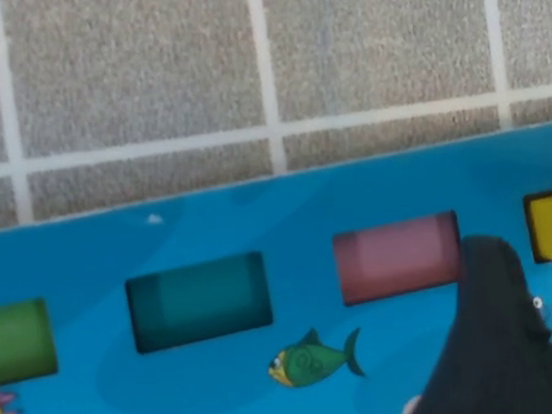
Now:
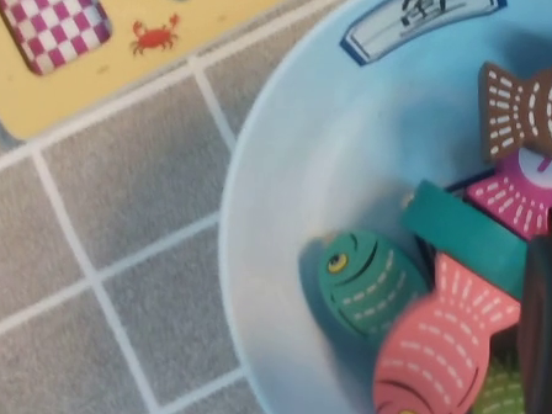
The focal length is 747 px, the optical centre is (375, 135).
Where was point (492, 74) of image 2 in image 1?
out of view
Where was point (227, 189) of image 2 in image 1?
out of view
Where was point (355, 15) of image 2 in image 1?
out of view
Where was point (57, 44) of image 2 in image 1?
out of view
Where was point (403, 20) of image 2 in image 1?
out of view
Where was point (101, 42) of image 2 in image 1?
out of view
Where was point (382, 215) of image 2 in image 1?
out of view
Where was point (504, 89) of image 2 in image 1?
out of view
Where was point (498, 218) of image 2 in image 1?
out of view
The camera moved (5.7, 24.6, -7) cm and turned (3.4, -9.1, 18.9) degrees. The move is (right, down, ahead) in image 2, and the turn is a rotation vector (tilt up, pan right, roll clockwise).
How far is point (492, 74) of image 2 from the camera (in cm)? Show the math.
In image 1: out of view, so can't triangulate
Depth ≈ 17.3 cm
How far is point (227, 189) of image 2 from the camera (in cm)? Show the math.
In image 1: out of view, so can't triangulate
Depth ≈ 15.1 cm
